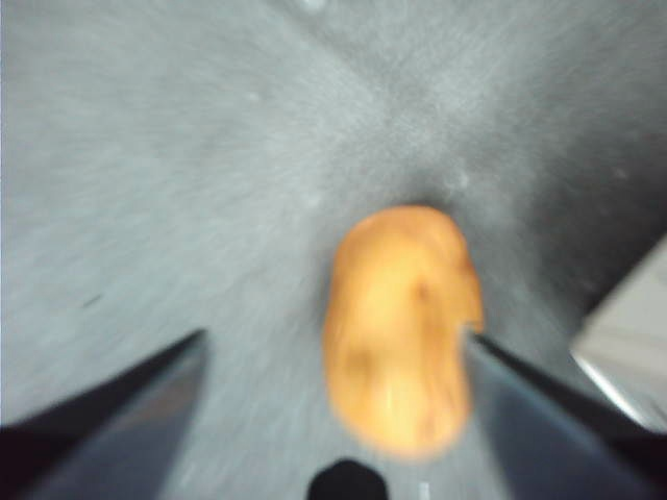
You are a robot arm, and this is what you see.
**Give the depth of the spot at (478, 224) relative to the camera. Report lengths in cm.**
21.2 centimeters

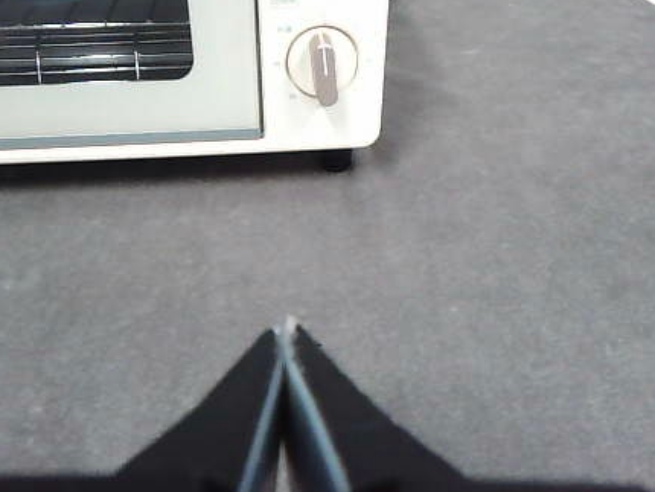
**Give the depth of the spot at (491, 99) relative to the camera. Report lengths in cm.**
49.7 centimeters

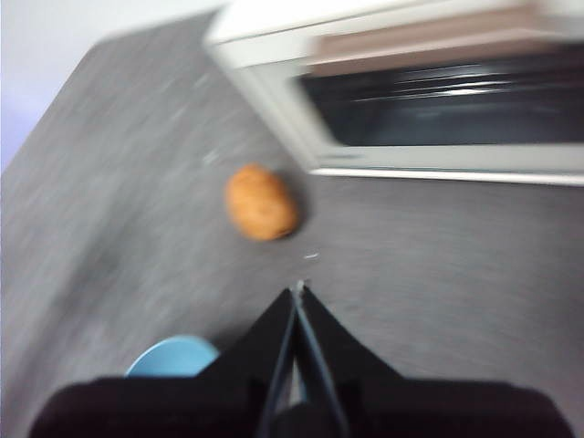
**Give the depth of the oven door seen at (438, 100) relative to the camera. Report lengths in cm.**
28.7 centimeters

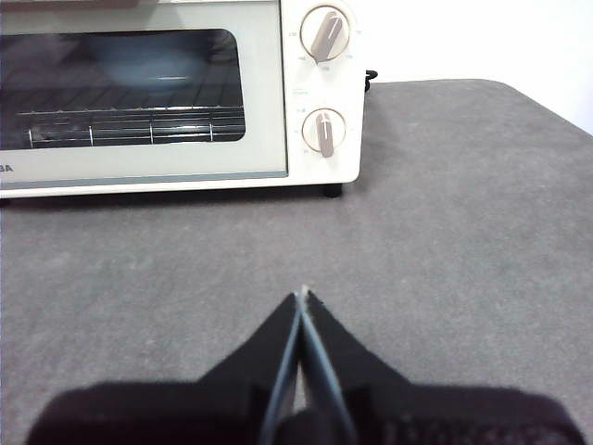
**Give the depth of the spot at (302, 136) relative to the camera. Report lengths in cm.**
35.0 centimeters

